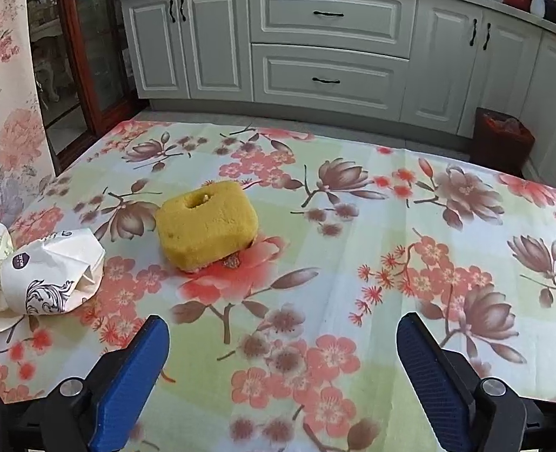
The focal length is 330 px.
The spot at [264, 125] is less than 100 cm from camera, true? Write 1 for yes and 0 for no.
0
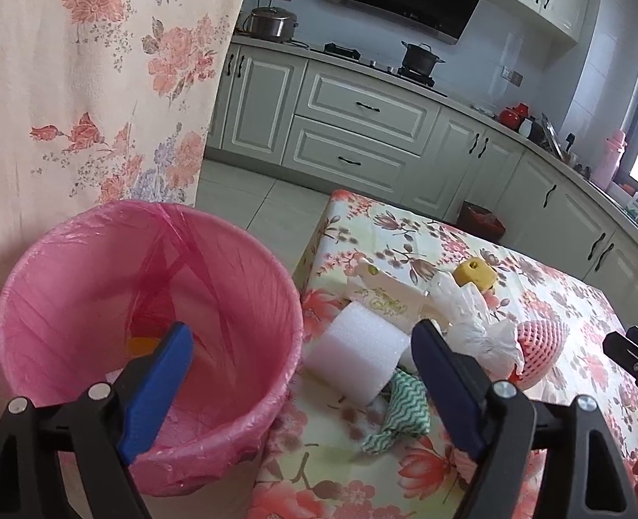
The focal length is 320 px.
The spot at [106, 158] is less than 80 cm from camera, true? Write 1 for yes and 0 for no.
1
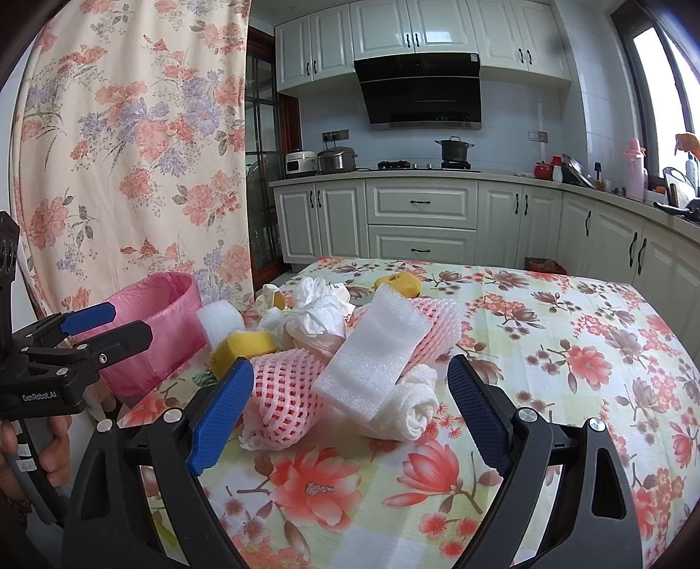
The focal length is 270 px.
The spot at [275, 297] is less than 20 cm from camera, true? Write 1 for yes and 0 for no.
0
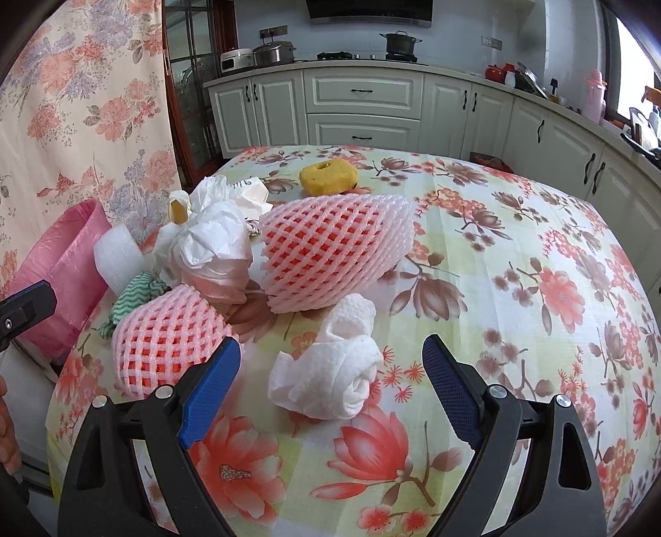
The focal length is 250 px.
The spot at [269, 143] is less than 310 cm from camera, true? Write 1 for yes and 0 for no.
1
